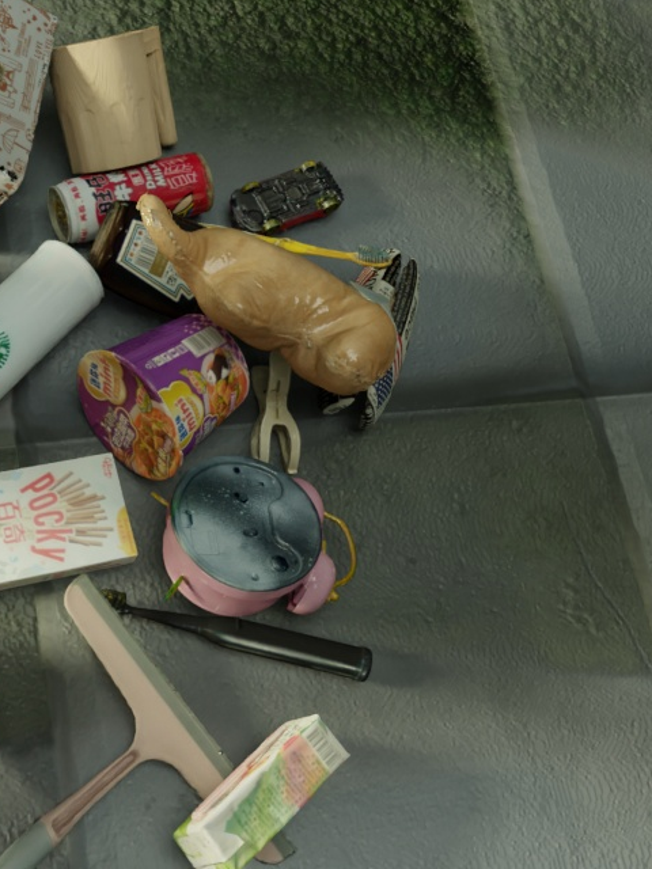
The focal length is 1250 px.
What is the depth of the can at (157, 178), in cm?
104.9
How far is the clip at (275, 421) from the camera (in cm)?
100.1
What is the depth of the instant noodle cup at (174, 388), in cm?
96.2
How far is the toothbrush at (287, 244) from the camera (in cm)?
105.2
